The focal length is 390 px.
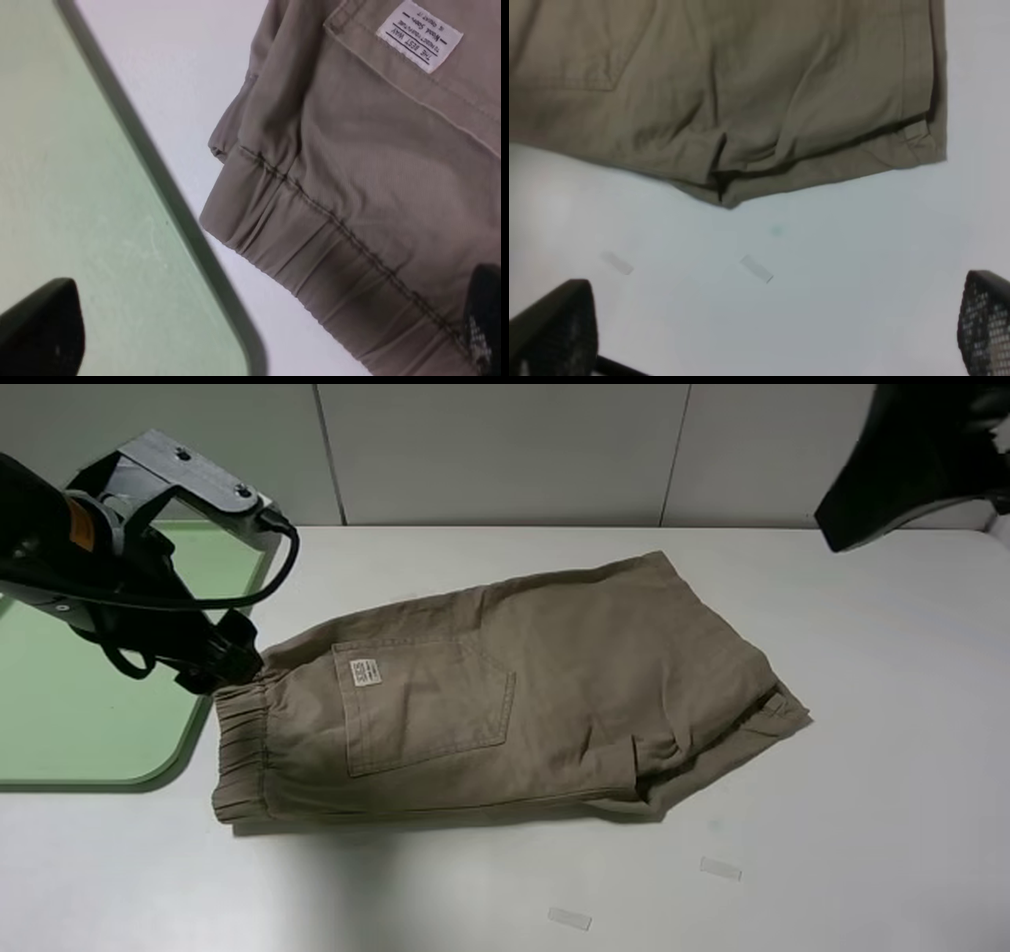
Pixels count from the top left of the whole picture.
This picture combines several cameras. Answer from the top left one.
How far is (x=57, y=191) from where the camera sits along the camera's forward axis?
24.4cm

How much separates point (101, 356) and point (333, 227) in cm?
15.4

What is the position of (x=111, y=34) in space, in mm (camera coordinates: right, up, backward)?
(-86, 85, -243)

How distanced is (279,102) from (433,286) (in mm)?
110

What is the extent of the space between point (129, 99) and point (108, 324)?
0.438ft

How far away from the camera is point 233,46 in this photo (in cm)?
22.1

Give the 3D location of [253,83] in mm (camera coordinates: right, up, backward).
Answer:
(2, 47, -210)

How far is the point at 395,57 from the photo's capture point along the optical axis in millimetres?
194

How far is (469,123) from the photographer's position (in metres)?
0.183

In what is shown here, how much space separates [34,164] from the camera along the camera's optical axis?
0.821 feet

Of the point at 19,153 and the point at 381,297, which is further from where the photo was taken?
the point at 19,153

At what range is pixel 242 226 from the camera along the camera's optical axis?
0.650 ft

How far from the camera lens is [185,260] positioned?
0.716ft

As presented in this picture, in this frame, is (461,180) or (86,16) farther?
(86,16)

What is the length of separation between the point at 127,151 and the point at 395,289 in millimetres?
165

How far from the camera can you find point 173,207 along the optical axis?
0.733 ft
